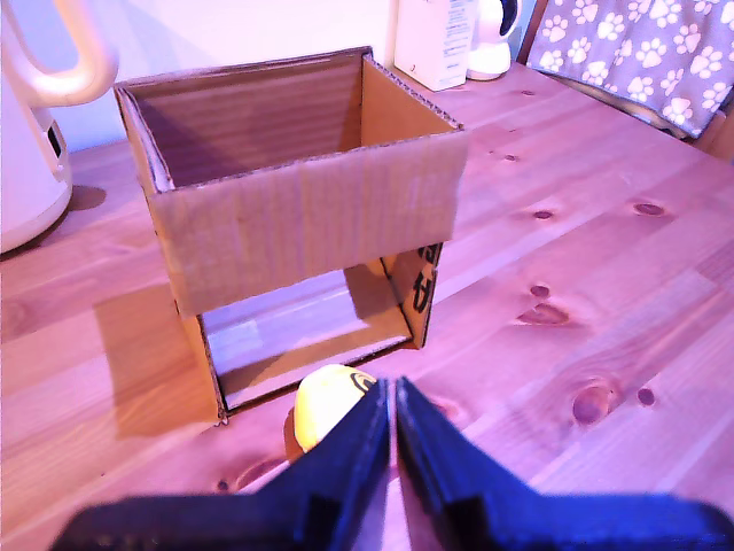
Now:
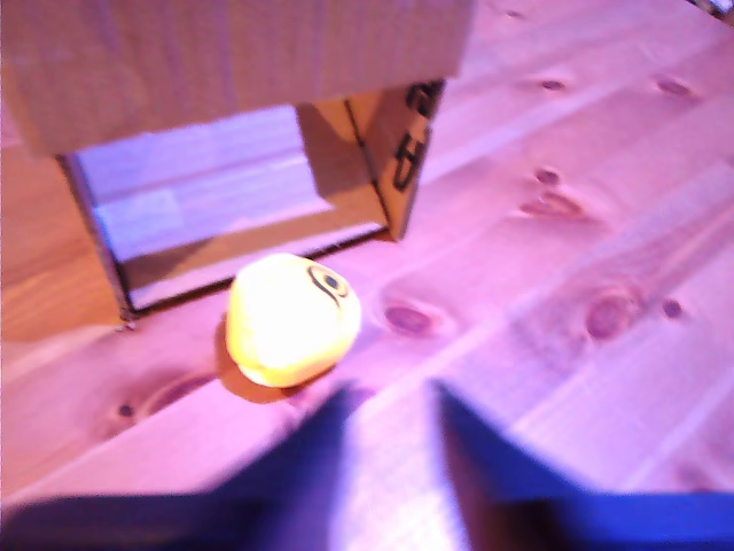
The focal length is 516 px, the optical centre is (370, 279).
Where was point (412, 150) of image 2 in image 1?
[424, 285]
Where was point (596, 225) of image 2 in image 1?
[581, 329]
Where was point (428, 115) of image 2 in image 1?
[433, 262]
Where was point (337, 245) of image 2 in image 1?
[373, 353]
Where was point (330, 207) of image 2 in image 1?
[367, 325]
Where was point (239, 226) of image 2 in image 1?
[300, 344]
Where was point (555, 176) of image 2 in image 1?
[546, 289]
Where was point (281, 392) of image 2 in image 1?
hidden
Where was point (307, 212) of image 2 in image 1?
[350, 331]
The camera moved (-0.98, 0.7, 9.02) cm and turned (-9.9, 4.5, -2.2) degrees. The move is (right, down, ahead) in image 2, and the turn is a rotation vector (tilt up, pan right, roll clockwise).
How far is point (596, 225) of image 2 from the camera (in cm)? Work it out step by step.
Same point in image 1: (581, 329)
Lens distortion: small
Corrected for the turn = (581, 329) rotated by (9.9, -4.5, 2.2) degrees = (534, 246)
Disparity in x = 534 - 596 = -62 px
Pixels from centre = 534 - 370 = 164 px
Depth = (focal length · move right - pixels from centre · move ahead) / disparity = (516 · (-0.98) - 164 · 9.02) / (-62) = (-505.68 - 1479.28) / (-62) = -1984.96 / (-62) = 32.0 cm
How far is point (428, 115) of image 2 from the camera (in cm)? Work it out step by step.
Same point in image 1: (433, 262)
Lens distortion: small
Corrected for the turn = (433, 262) rotated by (9.9, -4.5, 2.2) degrees = (395, 173)
Disparity in y = 173 - 115 = 58 px
Pixels from centre = 173 - 279 = -106 px
Depth = (focal length · move down - pixels from centre · move ahead) / disparity = (516 · 0.7 - (-106) · 9.02) / 58 = (361.2 - (-956.12)) / 58 = 1317.32 / 58 = 22.7 cm
